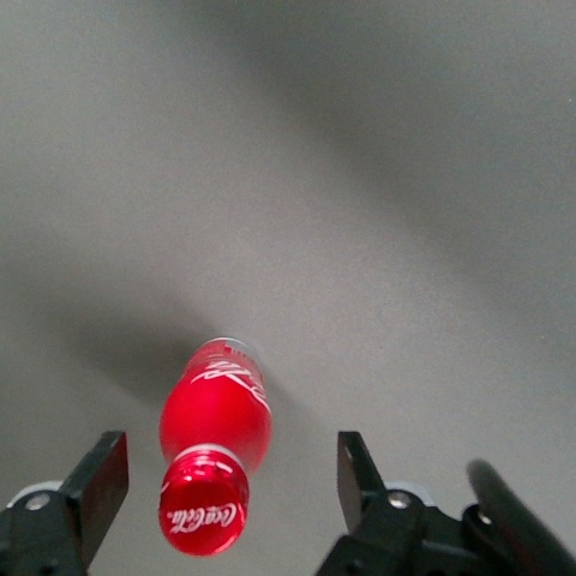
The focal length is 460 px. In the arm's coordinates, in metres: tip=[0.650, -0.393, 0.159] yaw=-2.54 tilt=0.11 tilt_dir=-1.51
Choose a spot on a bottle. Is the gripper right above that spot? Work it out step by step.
Bottle: pixel (211, 454)
Going straight down, the gripper lands at: (226, 447)
Error right in the picture ≈ -0.004 m
Error up in the picture ≈ 0.001 m
Picture right, in the arm's axes = (cos(yaw), sin(yaw)) = (cos(-2.54), sin(-2.54)) = (-0.824, -0.566)
Picture up, in the arm's axes = (-sin(yaw), cos(yaw)) = (0.566, -0.824)
Move = error right × picture right + error up × picture up = -0.004 × (-0.824, -0.566) + 0.001 × (0.566, -0.824) = (0.004, 0.001) m
Goal = tip + move = (0.650, -0.393) + (0.004, 0.001) = (0.654, -0.392) m
Length of the move = √(0.004² + 0.001²) = 0.004 m
Lined up (within 0.02 m)? 0.004 < 0.02, so yes
